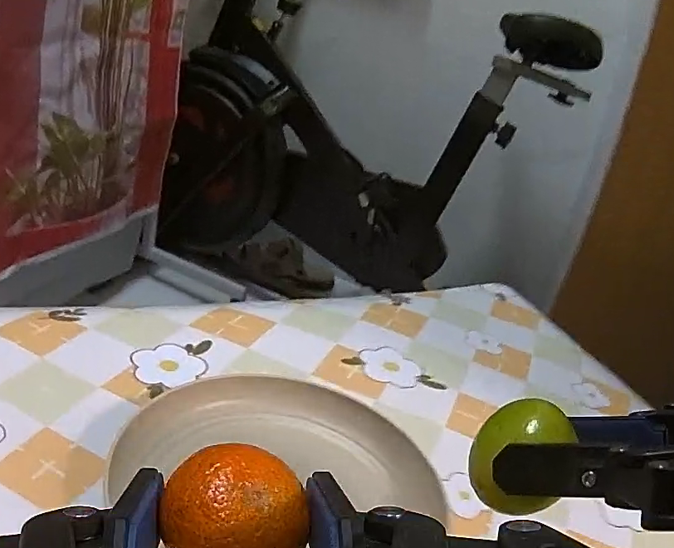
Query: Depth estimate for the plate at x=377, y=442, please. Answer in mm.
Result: 400 millimeters.
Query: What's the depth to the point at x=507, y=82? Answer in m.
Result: 1.150 meters.
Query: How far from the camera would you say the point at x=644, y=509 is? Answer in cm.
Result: 16.0 centimeters.
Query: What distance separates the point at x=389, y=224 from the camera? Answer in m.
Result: 1.345 meters.
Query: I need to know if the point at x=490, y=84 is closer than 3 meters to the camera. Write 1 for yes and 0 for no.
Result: 1
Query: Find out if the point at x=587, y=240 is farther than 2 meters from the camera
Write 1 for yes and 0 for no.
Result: 0
